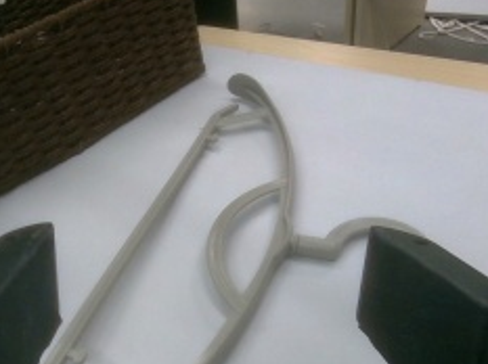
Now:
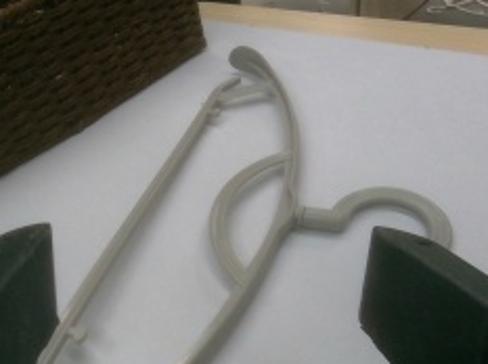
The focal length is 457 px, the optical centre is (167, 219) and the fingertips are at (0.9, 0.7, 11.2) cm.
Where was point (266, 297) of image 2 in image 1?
[262, 322]
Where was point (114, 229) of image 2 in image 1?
[113, 251]
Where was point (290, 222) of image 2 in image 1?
[285, 250]
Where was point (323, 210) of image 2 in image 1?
[317, 238]
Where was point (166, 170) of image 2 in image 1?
[165, 194]
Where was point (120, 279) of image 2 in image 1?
[119, 302]
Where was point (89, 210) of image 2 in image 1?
[88, 232]
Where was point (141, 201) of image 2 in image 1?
[140, 225]
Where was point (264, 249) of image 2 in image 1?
[260, 276]
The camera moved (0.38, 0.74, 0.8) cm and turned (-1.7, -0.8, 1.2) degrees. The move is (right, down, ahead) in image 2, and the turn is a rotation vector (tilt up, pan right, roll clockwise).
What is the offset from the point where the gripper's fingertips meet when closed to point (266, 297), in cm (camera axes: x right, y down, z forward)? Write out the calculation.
Same point in image 1: (262, 322)
Lens distortion: small
Without the rotation = (262, 322) rotated by (1.7, 0.8, -1.2) degrees = (270, 306)
Disparity in y = 306 - 297 = 9 px, too small to triangulate
Depth ≈ 25.1 cm
Right of the camera = (x - centre x) · depth / focal length = (266 - 167) · 25.1 / 457 = 5.4 cm
Down from the camera = (y - centre y) · depth / focal length = (297 - 219) · 25.1 / 457 = 4.3 cm
From the fingertips = (right, down, depth) - fingertips = (5.4, 4.3, 25.1) - (0.9, 0.7, 11.2) = (4.5, 3.6, 13.9) cm
Between the fingers? no
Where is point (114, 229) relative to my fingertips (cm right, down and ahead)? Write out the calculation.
Same point in image 1: (113, 251)
Lens distortion: small
Without the rotation = (113, 251) rotated by (1.7, 0.8, -1.2) degrees = (120, 238)
Disparity in y = 238 - 229 = 9 px, too small to triangulate
Depth ≈ 32.1 cm
Right of the camera = (x - centre x) · depth / focal length = (114 - 167) · 32.1 / 457 = -3.7 cm
Down from the camera = (y - centre y) · depth / focal length = (229 - 219) · 32.1 / 457 = 0.7 cm
From the fingertips = (right, down, depth) - fingertips = (-3.7, 0.7, 32.1) - (0.9, 0.7, 11.2) = (-4.6, 0.0, 20.9) cm
Between the fingers? no
